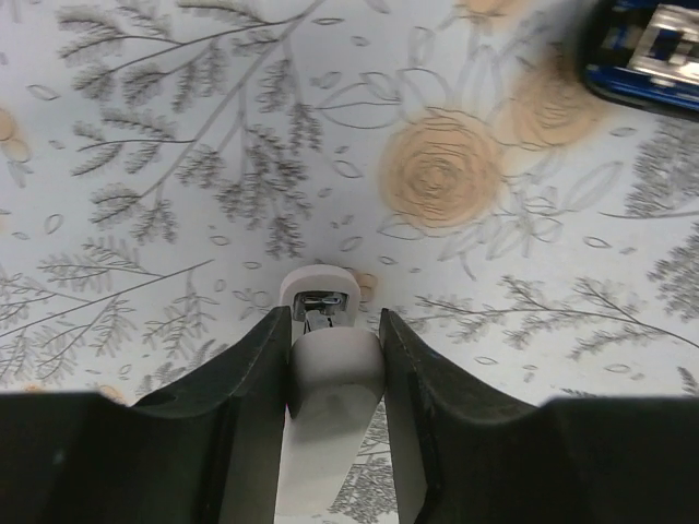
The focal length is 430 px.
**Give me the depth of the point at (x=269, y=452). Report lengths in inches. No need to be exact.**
4 inches.

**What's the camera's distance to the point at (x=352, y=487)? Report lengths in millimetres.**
227 millimetres.

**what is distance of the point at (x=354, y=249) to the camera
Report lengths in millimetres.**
159 millimetres.

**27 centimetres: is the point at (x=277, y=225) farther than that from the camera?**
No.

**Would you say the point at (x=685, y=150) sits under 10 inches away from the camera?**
Yes.

